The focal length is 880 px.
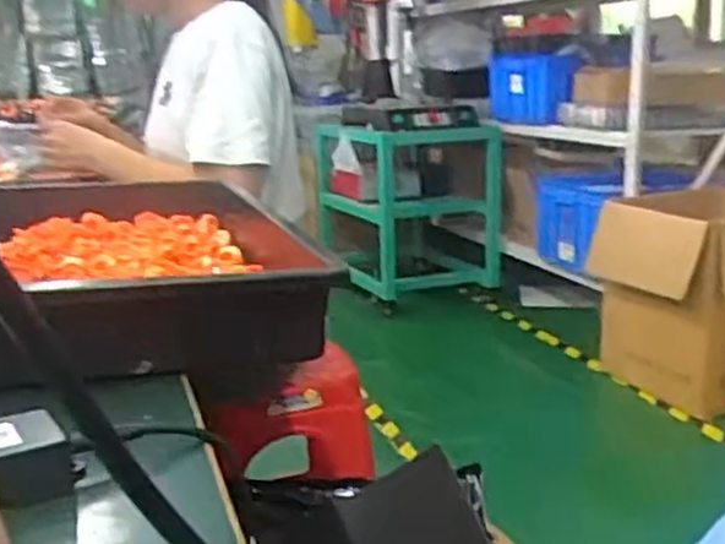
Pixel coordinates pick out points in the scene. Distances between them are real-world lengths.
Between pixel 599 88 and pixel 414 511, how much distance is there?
73.71 inches

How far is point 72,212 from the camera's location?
1.00m

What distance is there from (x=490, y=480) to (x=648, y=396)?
541mm

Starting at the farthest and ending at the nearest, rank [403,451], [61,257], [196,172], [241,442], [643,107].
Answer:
1. [643,107]
2. [403,451]
3. [241,442]
4. [196,172]
5. [61,257]

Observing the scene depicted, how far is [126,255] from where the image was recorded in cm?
87.6

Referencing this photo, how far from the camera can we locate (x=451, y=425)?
2386 millimetres

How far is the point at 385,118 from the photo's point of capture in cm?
287.6

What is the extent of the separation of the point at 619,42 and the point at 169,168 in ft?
6.52

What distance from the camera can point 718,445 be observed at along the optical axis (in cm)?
230.4

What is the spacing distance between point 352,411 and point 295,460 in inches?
10.44

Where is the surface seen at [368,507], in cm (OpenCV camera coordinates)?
(0.7, 32.2, 120.0)

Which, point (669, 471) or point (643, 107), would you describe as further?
point (643, 107)

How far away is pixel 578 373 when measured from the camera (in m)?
2.77

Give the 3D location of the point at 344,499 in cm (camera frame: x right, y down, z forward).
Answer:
(-2.5, 31.3, 120.7)

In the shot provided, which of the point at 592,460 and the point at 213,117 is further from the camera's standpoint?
the point at 592,460

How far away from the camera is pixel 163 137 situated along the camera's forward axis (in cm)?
123.8

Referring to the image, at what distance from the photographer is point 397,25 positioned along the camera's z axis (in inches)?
112.01

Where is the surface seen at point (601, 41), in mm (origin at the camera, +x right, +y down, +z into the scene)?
(743, -717, 2743)

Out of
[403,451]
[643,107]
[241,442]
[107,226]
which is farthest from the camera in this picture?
[643,107]

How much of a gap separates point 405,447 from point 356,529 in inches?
42.10

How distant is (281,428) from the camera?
1.43m

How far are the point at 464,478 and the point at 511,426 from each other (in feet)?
3.96

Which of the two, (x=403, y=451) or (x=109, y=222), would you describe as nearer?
(x=109, y=222)
